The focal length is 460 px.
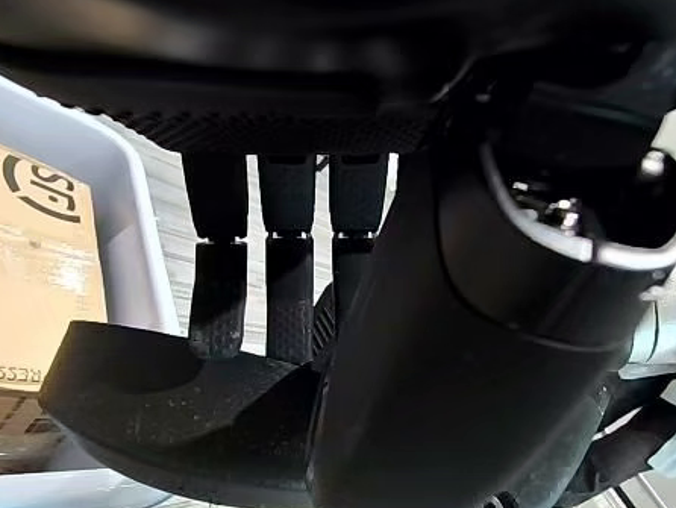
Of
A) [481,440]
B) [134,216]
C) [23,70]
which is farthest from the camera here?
[134,216]

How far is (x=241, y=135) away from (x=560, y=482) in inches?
5.99

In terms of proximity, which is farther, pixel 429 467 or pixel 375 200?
pixel 375 200

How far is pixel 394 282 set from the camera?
0.247ft

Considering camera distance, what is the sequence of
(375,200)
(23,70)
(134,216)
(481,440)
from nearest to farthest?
(23,70), (481,440), (375,200), (134,216)

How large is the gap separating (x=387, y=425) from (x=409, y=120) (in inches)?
2.09

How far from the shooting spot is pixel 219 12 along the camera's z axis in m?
0.047

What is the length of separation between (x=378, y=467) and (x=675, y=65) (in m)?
0.079

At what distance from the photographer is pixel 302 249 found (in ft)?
0.510

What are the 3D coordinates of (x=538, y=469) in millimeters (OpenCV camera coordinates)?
(63, 68, 149)

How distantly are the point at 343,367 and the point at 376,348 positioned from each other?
1.2 centimetres

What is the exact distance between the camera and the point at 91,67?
5.4 cm

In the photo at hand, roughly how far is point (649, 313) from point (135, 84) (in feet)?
0.571

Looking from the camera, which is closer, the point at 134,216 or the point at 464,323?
the point at 464,323

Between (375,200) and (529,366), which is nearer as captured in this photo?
(529,366)

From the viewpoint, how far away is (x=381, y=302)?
7.9cm

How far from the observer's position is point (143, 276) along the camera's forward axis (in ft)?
1.357

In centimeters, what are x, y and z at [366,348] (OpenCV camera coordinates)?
(0.5, 1.7, 8.3)

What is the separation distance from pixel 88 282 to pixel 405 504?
0.387 meters

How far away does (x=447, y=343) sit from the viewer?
7.2cm

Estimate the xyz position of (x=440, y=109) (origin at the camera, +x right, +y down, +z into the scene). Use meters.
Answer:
(0.014, -0.019, 0.061)

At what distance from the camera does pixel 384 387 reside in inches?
3.19

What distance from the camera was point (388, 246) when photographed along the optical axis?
77 millimetres
